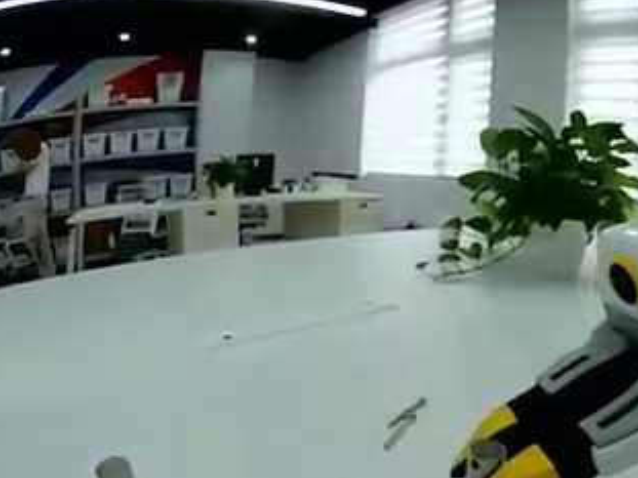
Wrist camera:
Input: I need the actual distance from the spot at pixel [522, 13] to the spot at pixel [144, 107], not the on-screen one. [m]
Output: 4.14
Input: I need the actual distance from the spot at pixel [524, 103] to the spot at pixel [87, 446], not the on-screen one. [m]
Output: 3.10
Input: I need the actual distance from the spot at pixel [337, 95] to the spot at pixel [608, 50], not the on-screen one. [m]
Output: 3.33
